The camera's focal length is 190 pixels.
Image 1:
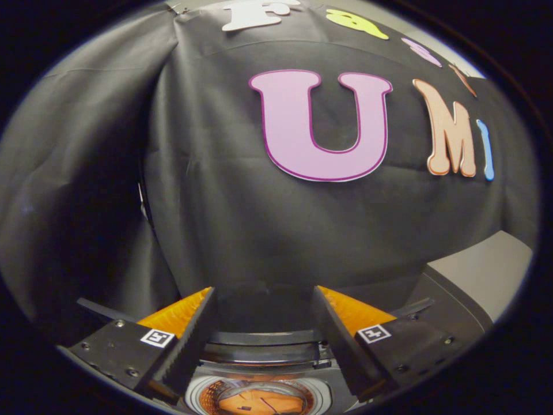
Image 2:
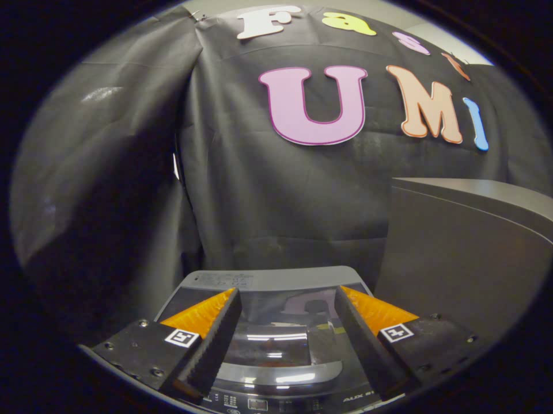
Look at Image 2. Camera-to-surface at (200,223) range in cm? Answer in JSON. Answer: {"result_cm": 49.9}
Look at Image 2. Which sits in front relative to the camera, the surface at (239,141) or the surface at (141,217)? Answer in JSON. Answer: {"result": "surface at (141,217)"}
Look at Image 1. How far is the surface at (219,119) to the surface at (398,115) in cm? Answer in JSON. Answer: {"result_cm": 36.0}
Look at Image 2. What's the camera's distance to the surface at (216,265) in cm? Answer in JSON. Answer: {"result_cm": 53.6}
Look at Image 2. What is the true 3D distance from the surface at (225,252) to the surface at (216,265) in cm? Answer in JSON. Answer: {"result_cm": 6.4}
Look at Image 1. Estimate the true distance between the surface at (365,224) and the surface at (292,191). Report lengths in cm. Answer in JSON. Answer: {"result_cm": 16.6}
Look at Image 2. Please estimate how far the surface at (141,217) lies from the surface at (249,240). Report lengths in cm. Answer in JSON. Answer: {"result_cm": 29.7}
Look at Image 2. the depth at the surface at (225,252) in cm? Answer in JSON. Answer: {"result_cm": 52.6}
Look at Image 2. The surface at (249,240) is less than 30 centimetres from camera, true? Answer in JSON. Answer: {"result": false}
